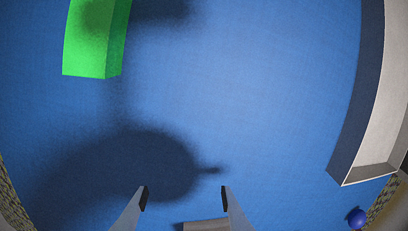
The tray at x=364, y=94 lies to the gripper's right.
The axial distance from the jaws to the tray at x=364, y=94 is 11 mm.
